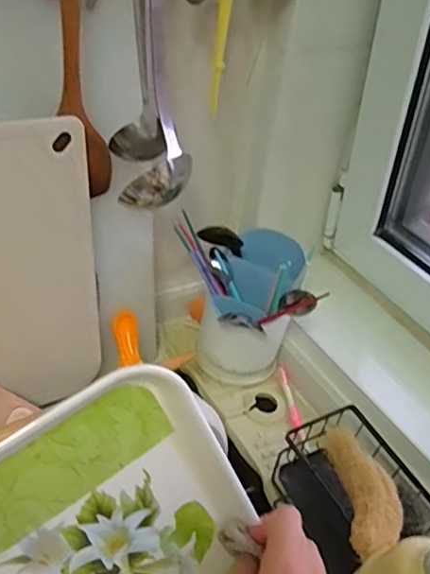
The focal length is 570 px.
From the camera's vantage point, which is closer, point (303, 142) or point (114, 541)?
point (114, 541)

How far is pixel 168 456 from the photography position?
38.7cm

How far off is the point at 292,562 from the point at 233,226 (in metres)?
0.528

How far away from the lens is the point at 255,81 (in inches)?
28.47

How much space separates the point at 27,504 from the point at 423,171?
650 mm

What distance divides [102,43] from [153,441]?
41.1 centimetres

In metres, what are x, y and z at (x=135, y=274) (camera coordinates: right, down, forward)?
(-0.102, -0.012, 0.725)

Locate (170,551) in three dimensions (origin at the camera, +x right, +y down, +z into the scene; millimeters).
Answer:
(-34, 198, 401)

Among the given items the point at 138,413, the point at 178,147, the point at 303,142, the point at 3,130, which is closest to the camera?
the point at 138,413

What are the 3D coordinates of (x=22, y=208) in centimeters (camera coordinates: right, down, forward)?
(-21.0, -8.1, 62.3)

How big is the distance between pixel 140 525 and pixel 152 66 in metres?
0.428

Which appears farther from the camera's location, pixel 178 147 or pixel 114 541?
pixel 178 147

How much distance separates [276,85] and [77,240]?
1.002ft

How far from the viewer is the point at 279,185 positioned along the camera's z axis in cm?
80.7

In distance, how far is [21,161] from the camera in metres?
0.580

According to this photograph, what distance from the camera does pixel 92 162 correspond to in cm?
61.3

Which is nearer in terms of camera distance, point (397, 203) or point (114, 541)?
point (114, 541)

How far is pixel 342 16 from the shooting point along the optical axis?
2.305ft

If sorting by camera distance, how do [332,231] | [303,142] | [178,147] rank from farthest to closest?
[332,231]
[303,142]
[178,147]

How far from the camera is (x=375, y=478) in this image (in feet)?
1.800

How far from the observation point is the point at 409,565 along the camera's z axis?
0.264 meters

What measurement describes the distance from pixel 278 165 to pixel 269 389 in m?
0.300

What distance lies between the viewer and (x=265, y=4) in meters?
0.683
